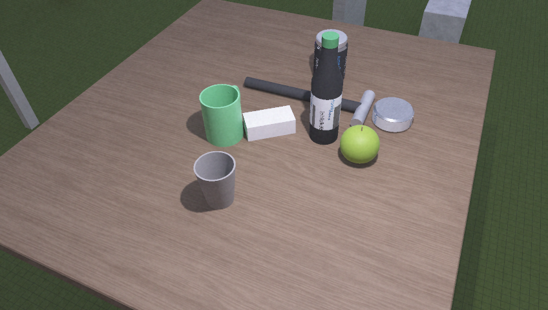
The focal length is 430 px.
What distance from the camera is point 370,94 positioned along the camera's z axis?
95.3cm

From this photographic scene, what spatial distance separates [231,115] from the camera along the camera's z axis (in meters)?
0.83

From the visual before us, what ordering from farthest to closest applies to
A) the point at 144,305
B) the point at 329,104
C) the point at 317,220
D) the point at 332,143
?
the point at 332,143 > the point at 329,104 > the point at 317,220 > the point at 144,305

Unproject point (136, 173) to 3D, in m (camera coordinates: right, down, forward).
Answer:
(-0.270, 0.036, 0.834)

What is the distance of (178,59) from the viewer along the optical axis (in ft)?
3.70

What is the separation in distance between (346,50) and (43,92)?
2.20 meters

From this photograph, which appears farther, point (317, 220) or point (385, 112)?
point (385, 112)

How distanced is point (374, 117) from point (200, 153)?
0.37 metres

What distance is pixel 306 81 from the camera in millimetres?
1042

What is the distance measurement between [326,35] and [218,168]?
300 millimetres

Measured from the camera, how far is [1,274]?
65.67 inches

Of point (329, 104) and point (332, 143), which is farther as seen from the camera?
point (332, 143)

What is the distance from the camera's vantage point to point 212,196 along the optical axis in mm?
732

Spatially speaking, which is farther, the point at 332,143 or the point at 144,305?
the point at 332,143

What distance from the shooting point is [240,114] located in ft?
2.81

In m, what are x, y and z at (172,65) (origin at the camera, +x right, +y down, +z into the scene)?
(-0.264, -0.233, 1.109)

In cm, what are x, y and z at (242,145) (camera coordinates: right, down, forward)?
(-6.5, -1.9, 88.2)

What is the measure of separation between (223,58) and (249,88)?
0.16 metres

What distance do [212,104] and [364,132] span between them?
31.8 centimetres

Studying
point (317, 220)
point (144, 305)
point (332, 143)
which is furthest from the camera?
point (332, 143)

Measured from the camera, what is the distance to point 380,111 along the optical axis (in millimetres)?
894

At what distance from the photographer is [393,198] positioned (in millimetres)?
770

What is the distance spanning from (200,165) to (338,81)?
292 millimetres
